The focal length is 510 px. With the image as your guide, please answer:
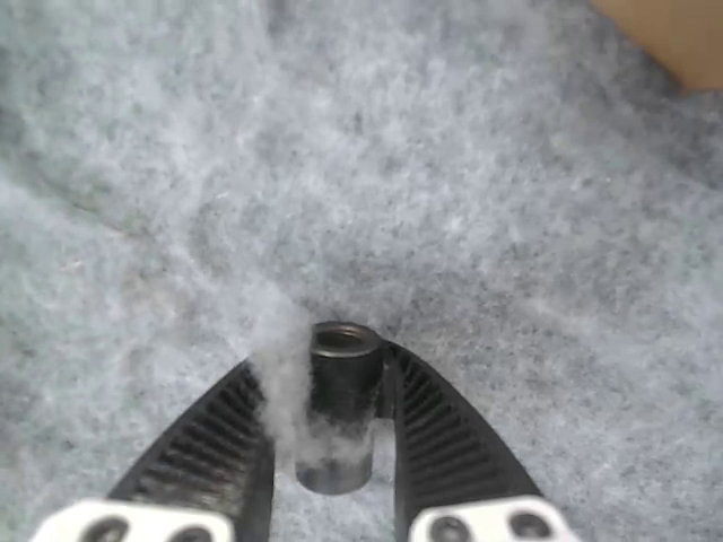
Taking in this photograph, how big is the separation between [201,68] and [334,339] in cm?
6.4

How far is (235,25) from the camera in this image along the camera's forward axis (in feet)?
0.34

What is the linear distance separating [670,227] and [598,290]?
2.1 centimetres

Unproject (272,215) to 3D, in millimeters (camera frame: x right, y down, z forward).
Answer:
(-22, -13, 114)

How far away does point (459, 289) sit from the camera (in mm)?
119

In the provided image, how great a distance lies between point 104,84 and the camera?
0.347 ft

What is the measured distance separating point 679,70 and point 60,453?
16.8cm

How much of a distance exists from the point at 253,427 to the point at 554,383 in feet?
0.24

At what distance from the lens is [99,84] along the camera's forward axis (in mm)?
106

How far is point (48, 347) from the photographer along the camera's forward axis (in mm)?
120

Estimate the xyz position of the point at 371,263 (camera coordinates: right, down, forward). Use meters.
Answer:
(-0.001, -0.002, 0.117)

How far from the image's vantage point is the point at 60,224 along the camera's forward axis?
11.3 cm

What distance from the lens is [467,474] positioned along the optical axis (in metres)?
0.08

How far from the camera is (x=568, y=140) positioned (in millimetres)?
110

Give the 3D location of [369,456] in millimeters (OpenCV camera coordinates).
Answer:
(-1, 43, 118)

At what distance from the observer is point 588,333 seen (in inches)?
4.85

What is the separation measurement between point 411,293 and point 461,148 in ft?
0.11

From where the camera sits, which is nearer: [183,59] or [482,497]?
[482,497]

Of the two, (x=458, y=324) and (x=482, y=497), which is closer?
(x=482, y=497)

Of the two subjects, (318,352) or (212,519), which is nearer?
(212,519)
